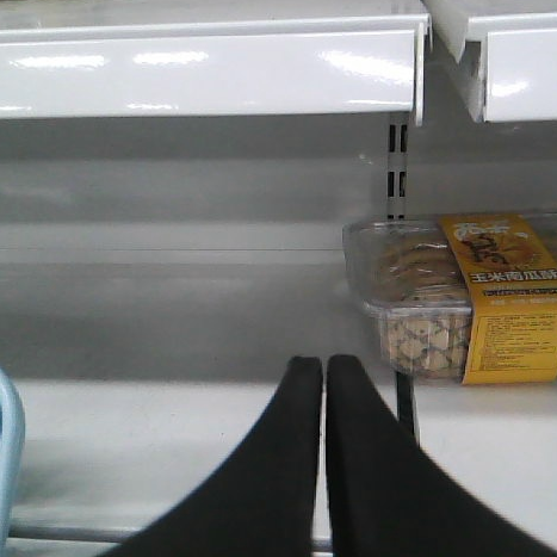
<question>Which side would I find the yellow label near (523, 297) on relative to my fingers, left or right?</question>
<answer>Right</answer>
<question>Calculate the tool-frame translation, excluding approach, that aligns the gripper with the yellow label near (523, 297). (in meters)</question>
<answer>Right 0.142 meters, then down 0.105 meters</answer>
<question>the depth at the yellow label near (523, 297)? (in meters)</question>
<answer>0.406 meters</answer>
